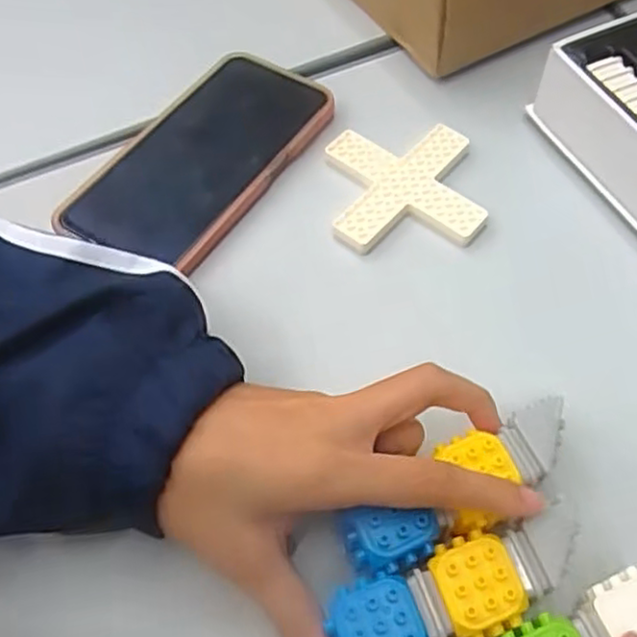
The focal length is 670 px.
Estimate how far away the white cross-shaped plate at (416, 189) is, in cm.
38.9
